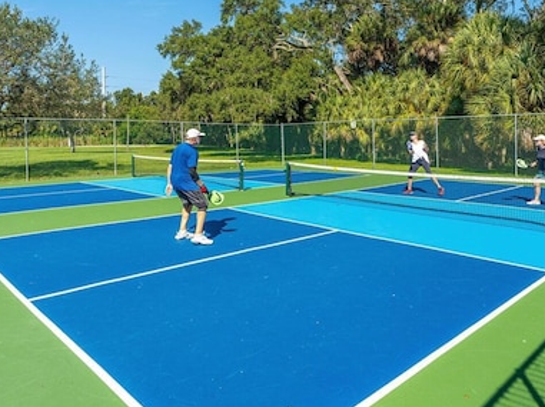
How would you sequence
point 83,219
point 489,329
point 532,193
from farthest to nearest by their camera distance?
point 532,193
point 83,219
point 489,329

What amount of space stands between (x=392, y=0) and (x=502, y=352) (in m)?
31.9

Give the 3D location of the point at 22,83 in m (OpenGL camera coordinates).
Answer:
(-11.39, 5.57, -22.64)

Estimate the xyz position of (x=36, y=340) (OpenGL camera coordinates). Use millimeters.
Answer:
(-2327, -1343, -5092)

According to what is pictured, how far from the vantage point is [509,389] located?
3791mm

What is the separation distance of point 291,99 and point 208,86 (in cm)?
813

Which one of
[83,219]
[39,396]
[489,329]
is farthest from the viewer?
[83,219]

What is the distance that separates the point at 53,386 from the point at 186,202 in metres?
5.26

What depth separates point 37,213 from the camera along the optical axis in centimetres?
1333

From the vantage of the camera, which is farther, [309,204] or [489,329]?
[309,204]

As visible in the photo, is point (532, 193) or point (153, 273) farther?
point (532, 193)

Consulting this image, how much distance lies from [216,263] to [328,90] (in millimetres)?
29068

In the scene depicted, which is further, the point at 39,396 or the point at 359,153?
the point at 359,153

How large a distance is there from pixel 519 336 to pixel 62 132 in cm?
2577

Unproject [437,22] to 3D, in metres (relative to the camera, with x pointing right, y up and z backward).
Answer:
(9.15, 10.11, -25.74)

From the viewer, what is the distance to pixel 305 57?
34857mm

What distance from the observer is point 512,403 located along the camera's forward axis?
361 centimetres

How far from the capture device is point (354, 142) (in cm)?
2762

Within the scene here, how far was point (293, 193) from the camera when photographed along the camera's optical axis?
15836 millimetres

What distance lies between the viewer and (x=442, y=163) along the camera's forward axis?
22408 millimetres

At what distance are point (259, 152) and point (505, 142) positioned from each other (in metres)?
19.3

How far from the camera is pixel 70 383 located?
4199mm

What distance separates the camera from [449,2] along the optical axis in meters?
27.0
